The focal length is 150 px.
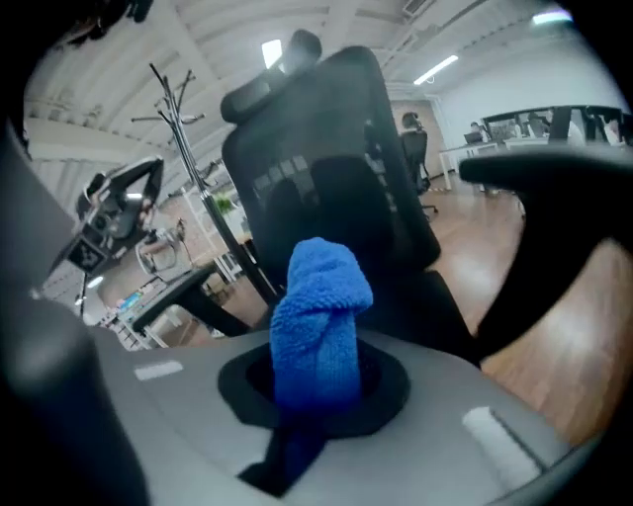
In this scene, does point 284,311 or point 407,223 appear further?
point 407,223

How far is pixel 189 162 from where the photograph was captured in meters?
0.443

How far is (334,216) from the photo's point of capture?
30.7cm

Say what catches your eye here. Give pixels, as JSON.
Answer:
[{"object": "backrest", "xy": [317, 167]}, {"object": "seat", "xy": [420, 306]}, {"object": "coat rack", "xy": [179, 126]}]

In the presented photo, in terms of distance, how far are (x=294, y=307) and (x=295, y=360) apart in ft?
0.085

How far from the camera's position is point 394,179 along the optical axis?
0.244 m

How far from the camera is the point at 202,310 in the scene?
11.69 inches

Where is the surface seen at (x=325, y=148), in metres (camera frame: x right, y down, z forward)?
(0.015, -0.207, 0.271)

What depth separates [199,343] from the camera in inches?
47.90

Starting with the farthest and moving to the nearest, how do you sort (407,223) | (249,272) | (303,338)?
(249,272) → (407,223) → (303,338)

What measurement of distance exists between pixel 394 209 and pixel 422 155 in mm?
1619

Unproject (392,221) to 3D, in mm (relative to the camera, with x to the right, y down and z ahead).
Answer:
(143, -55, 273)

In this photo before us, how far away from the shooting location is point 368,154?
0.243 meters

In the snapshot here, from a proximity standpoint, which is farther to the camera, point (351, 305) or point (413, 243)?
point (413, 243)

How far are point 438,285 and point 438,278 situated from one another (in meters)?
0.024

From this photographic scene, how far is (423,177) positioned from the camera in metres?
1.313

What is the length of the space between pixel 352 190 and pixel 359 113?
0.514ft

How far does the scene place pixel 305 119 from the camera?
26.9 centimetres
